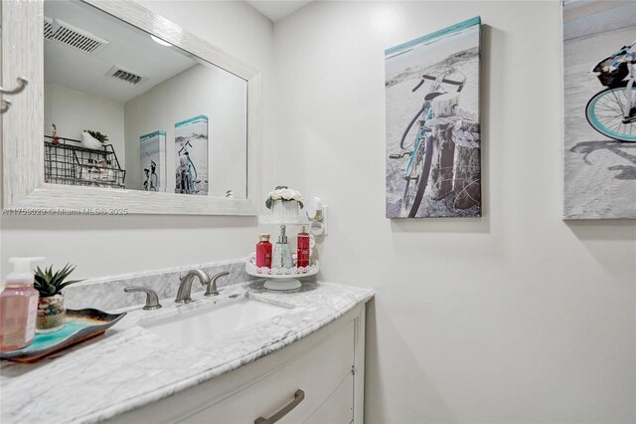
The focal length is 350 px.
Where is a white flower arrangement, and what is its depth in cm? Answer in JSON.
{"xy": [283, 196], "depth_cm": 125.1}
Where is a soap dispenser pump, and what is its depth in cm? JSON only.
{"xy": [282, 251], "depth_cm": 123.8}
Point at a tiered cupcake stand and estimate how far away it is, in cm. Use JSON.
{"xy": [280, 275], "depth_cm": 120.2}
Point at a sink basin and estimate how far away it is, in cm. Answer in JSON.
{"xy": [212, 320], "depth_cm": 108.7}
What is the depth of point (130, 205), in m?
1.02
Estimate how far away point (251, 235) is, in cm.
138.2
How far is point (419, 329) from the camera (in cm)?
112.7
